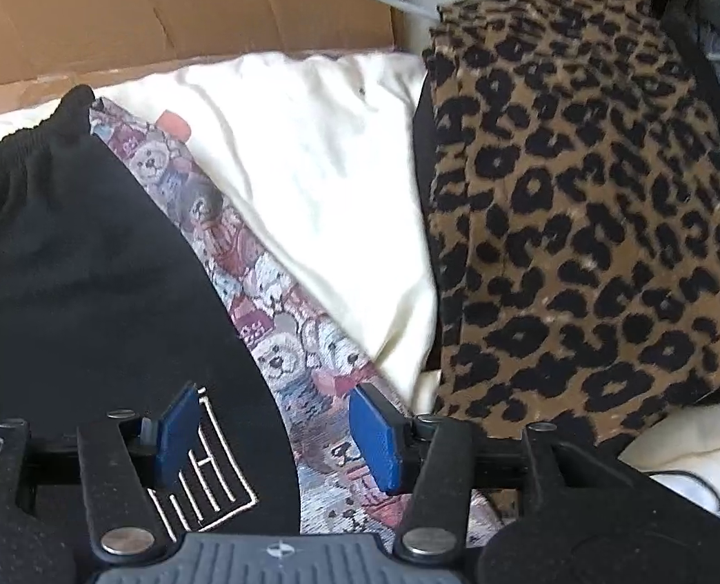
Is pixel (406, 17) or the white embroidered logo located at (205, 485) the nearer one? Reply in plain English.
Pretty sure it's the white embroidered logo located at (205, 485).
Given the leopard-print garment located at (592, 217) and pixel (9, 379), return the one closer to the camera. Reply in plain English.
The leopard-print garment located at (592, 217) is closer to the camera.
Estimate how far from the lens pixel (156, 246) is. Reply in plain English.
It's about 32.0 centimetres away.
